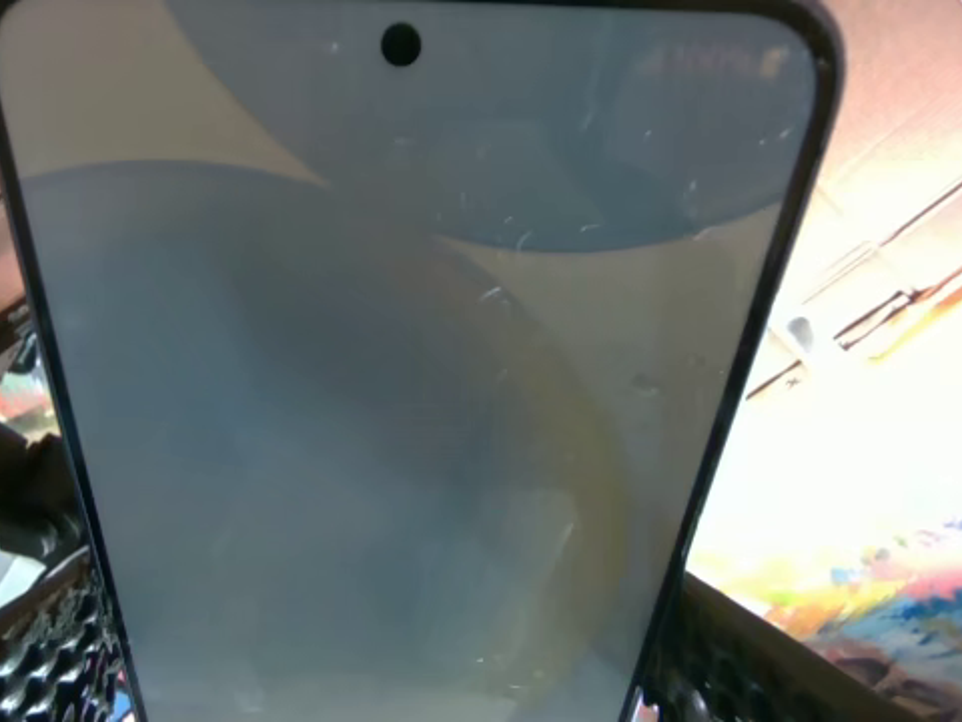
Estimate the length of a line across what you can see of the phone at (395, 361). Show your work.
Actual size ≈ 7.4 cm
Opposite edges: (47, 361), (748, 361)
Size in pixels = 748 − 47 = 701 px
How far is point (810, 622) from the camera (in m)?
1.260
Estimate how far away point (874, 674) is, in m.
1.316
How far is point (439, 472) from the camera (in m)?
0.074
